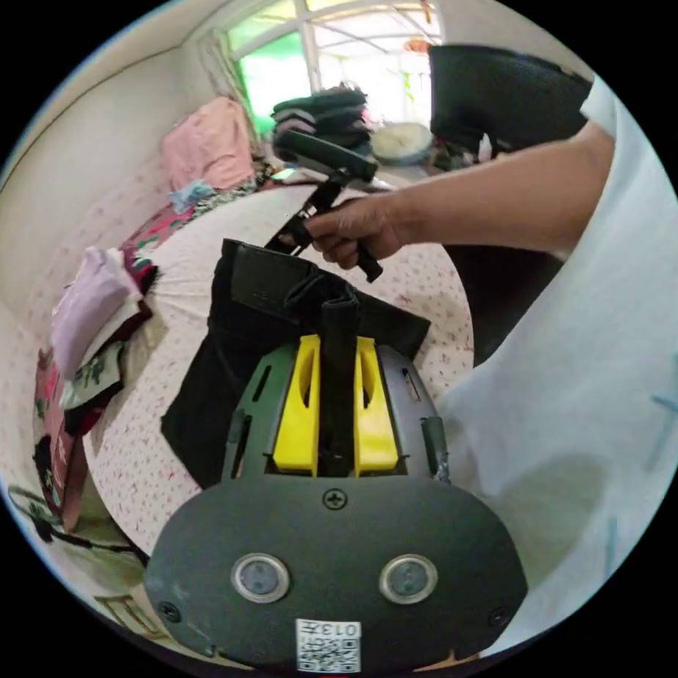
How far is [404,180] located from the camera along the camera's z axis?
2.226 ft

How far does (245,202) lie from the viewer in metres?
0.812

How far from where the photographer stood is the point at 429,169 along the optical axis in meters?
0.740

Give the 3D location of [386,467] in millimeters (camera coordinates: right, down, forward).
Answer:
(16, 43, 61)

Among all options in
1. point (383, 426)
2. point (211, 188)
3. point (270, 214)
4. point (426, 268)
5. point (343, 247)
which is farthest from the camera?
point (211, 188)

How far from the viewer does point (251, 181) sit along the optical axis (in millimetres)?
1091

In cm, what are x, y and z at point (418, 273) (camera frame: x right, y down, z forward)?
(17.6, -14.4, 42.6)

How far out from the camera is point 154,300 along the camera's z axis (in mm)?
538

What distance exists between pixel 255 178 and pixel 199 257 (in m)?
0.936

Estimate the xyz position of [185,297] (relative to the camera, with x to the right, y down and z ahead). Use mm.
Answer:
(-450, -122, 505)

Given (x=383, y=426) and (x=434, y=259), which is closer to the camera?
(x=383, y=426)

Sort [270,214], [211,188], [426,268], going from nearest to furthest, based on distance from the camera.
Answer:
1. [426,268]
2. [270,214]
3. [211,188]

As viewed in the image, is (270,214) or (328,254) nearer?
(328,254)

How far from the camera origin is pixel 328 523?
40 mm

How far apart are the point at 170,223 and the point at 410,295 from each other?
6.885 feet

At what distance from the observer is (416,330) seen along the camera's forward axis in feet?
1.094

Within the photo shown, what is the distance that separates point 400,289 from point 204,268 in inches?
23.18

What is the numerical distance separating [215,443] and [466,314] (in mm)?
507

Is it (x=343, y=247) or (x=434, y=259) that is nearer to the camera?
(x=343, y=247)

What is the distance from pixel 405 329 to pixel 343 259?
15.9 cm

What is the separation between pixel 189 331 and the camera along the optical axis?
43.5 cm

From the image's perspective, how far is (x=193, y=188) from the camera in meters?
1.259

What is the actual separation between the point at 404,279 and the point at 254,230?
54.2 cm
